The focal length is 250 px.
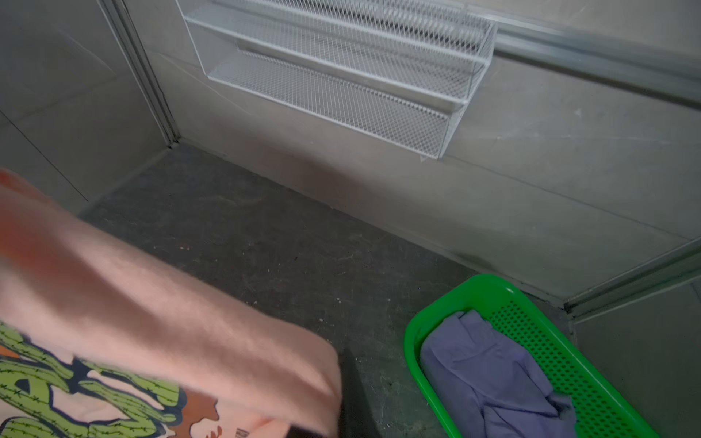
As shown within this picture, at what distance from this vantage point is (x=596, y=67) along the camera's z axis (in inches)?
11.88

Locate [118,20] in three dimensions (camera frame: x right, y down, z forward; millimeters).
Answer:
(-500, -432, 566)

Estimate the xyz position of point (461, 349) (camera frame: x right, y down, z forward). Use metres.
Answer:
(0.235, 0.228, 0.459)

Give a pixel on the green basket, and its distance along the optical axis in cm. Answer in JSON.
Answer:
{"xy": [550, 349], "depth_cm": 42.3}

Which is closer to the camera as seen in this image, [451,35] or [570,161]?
[451,35]

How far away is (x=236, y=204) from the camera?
2.086ft

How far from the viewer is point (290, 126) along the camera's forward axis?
1.915ft

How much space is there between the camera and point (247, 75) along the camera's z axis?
1.459 feet

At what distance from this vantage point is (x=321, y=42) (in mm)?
354

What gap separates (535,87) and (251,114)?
0.565 metres

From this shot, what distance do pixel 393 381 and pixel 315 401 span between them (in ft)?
1.469

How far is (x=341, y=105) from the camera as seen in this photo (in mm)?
412

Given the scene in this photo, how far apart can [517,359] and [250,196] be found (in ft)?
2.199

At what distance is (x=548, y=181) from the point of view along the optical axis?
423 mm

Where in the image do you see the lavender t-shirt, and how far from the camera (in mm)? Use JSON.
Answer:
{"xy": [489, 379], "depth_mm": 438}

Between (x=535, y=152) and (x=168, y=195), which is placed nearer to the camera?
(x=535, y=152)

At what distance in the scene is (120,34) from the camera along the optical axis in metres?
0.583

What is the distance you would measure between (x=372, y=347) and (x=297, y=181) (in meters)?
0.444

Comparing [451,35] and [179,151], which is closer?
[451,35]
